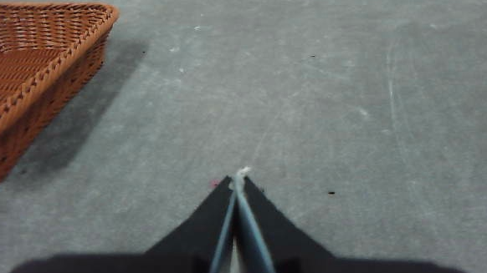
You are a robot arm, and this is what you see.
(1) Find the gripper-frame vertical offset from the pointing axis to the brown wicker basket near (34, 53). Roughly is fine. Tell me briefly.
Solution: Move 3 cm down.
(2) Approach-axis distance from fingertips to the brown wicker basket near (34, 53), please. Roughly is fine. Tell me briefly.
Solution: Close to 35 cm.
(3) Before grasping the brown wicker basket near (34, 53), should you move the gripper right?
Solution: No
